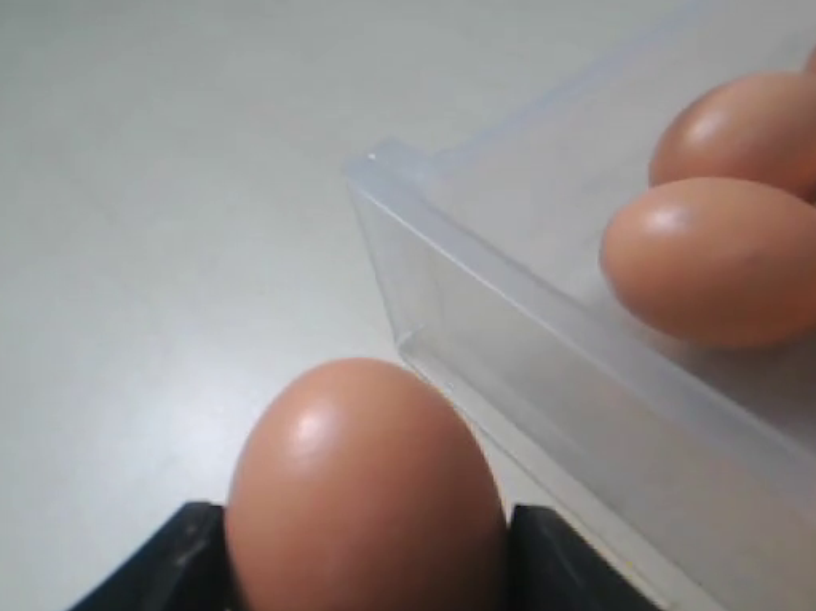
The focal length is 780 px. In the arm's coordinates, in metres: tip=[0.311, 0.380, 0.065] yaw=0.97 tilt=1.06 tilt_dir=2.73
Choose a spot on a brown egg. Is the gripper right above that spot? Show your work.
Brown egg: pixel (364, 522)
Spot straight below the gripper: (371, 557)
Offset right in the image ≈ 0.005 m
Offset up in the image ≈ -0.006 m (measured in the arm's xy plane; from this camera angle, the point appears above the landing spot)
Image right, in the arm's axes = (cos(yaw), sin(yaw)) = (cos(0.97), sin(0.97)) = (0.565, 0.825)
Image up, in the arm's axes = (-sin(yaw), cos(yaw)) = (-0.825, 0.565)
Move = offset right × image right + offset up × image up = 0.005 × (0.565, 0.825) + (-0.006) × (-0.825, 0.565) = (0.008, 0.001) m
Goal = tip + move = (0.311, 0.380) + (0.008, 0.001) = (0.319, 0.381) m
Distance to move = √(0.008² + 0.001²) = 0.008 m
Lined up (within 0.02 m)? 0.008 < 0.02, so yes
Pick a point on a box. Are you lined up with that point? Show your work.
Box: pixel (673, 445)
Spot straight below the gripper: (371, 557)
Offset right in the image ≈ 0.050 m
Offset up in the image ≈ 0.029 m
Image right, in the arm's axes = (cos(yaw), sin(yaw)) = (cos(0.97), sin(0.97)) = (0.565, 0.825)
Image up, in the arm's axes = (-sin(yaw), cos(yaw)) = (-0.825, 0.565)
Move = offset right × image right + offset up × image up = 0.050 × (0.565, 0.825) + 0.029 × (-0.825, 0.565) = (0.004, 0.058) m
Goal = tip + move = (0.311, 0.380) + (0.004, 0.058) = (0.315, 0.438) m
Distance to move = √(0.004² + 0.058²) = 0.058 m
Lined up (within 0.02 m)? 0.058 ≥ 0.02, so no
